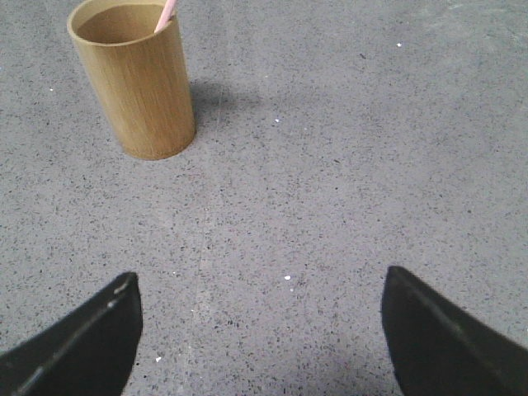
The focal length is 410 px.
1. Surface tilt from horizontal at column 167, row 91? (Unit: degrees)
88°
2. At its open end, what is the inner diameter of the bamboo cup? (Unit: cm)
7 cm
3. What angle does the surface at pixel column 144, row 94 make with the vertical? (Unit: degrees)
3°
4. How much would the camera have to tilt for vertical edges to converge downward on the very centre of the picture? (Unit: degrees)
35°
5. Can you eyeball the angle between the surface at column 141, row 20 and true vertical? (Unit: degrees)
5°
